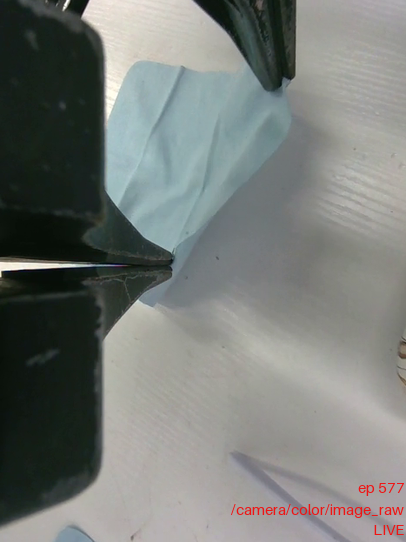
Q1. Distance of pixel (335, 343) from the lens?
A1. 0.162 m.

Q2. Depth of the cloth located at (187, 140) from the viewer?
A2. 0.200 m.

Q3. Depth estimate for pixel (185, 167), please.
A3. 0.198 m.

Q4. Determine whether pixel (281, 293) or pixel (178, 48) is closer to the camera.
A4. Pixel (281, 293).

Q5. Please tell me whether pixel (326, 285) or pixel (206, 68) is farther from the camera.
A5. Pixel (206, 68).

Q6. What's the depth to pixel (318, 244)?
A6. 0.169 m.

